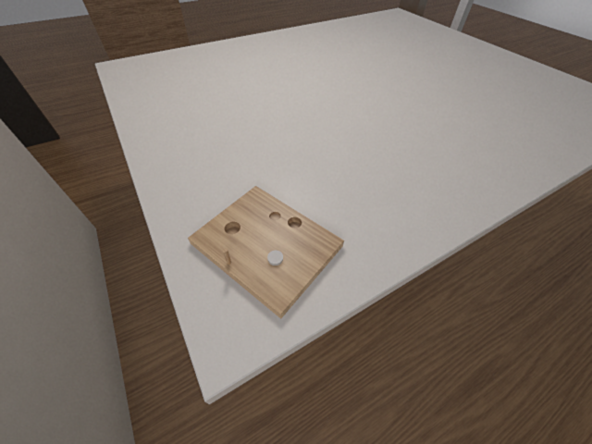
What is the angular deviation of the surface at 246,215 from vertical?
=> 90 deg
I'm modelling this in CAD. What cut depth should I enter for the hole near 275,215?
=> 0.7 centimeters
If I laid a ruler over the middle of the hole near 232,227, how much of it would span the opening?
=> 2.8 centimeters
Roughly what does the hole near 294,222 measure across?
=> 2.6 centimeters
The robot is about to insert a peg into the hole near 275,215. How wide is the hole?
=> 2.1 centimeters
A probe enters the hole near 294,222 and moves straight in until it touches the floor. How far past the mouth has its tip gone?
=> 1.4 centimeters
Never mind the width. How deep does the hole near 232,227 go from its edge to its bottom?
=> 1.5 centimeters
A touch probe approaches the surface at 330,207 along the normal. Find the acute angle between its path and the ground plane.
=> 90 deg
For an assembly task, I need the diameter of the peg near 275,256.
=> 2.5 centimeters
